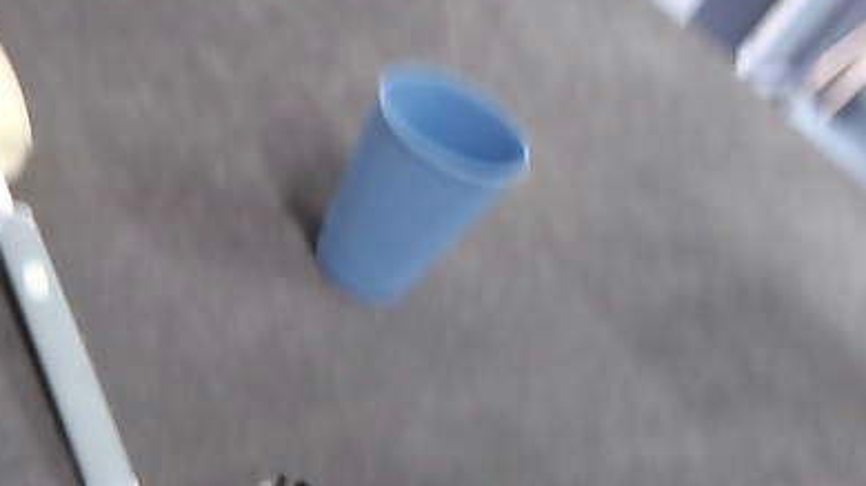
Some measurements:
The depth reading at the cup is 47.3 cm.
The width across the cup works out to 7.1 cm.
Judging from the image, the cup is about 12.5 cm long.
